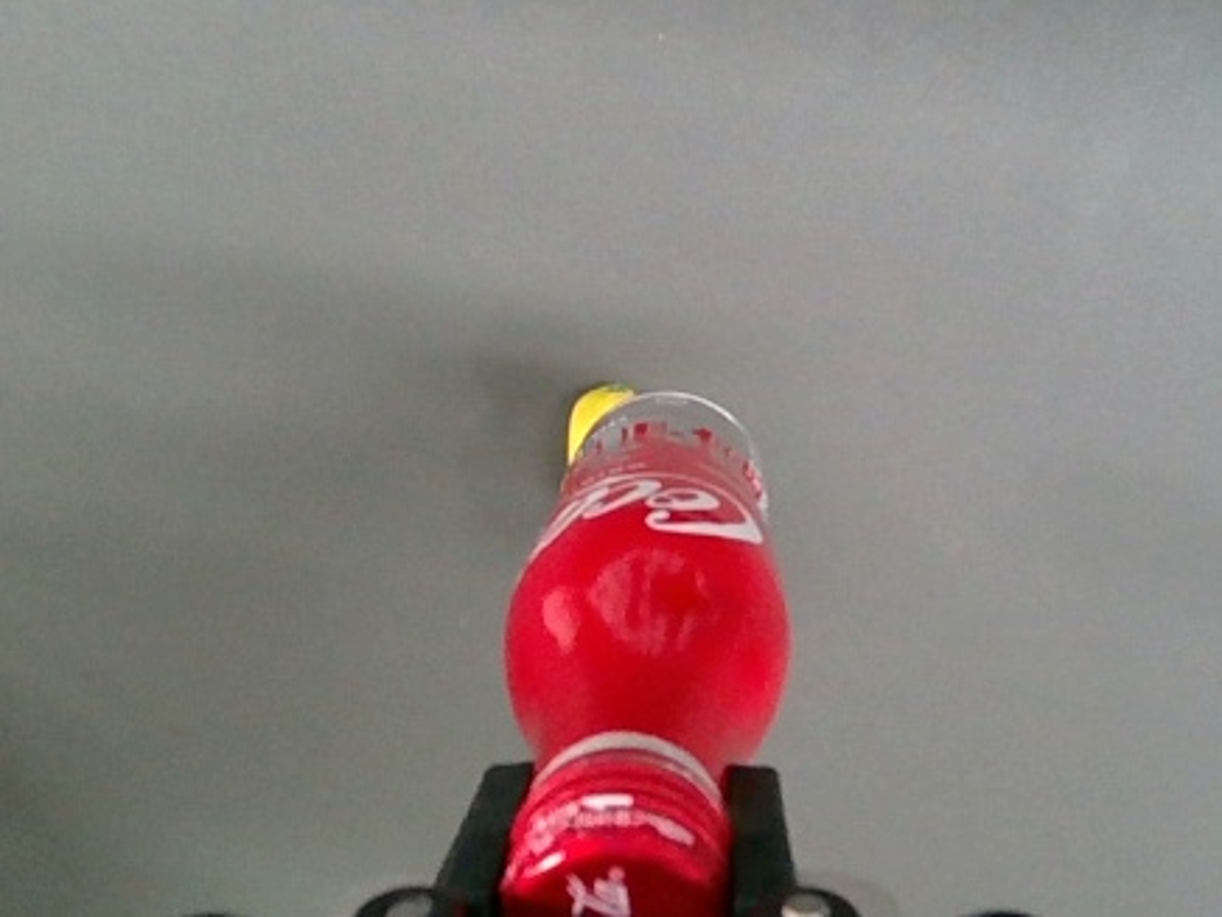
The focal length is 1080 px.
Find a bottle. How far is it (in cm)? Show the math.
Location: (646, 626)
Opposite edges: (508, 685), (764, 736)
Size in the image = sqrt((764 - 508)^2 + (736 - 685)^2) = 261 px
True size: about 4.0 cm
Distance from the camera = focal length * true size / size in the image = 1080 * 4.0 / 261 = 16.6 cm
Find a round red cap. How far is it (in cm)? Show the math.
Location: (612, 893)
Opposite edges: (503, 890), (727, 890)
Size in the image = 727 - 503 = 224 px
True size: about 2.4 cm
Distance from the camera = focal length * true size / size in the image = 1080 * 2.4 / 224 = 11.6 cm
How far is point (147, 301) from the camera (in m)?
0.531
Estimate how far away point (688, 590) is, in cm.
16.4
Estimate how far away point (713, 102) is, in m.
0.488
